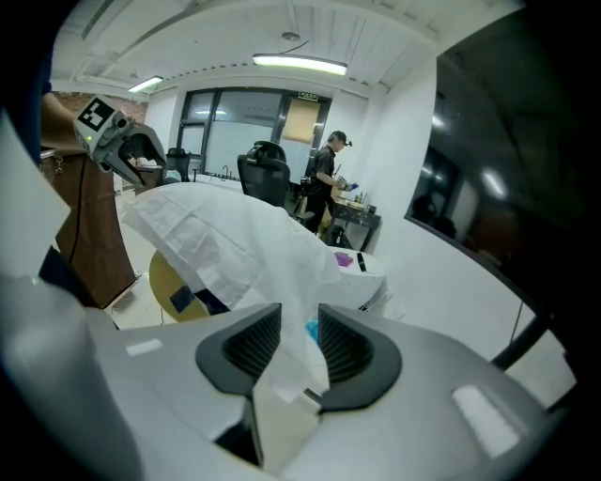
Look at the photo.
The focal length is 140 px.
**Order the surface at (398, 318) and the surface at (331, 209) by distance to the camera: which is closest?**
surface at (398, 318)

**For this image, determine the depth of the surface at (322, 108). [feet] Round it. Just the number.**
7

**What distance is the surface at (246, 193) from the camera at (feet)? Round it. Just the number.**
4

**Measure the surface at (331, 209) to the surface at (322, 256), straight line. [feet] Round it. Just the number.**
4

**Could you estimate how much farther the surface at (317, 147) is from the camera than the surface at (322, 256) (feet)? Round it. Just the number.**
7

**What's the range from the camera to the surface at (335, 147) (feet)? Round it. Just the number.**
5

**how far away is the surface at (335, 147) from the surface at (317, 147)
[feet] Round it. Just the number.**
4

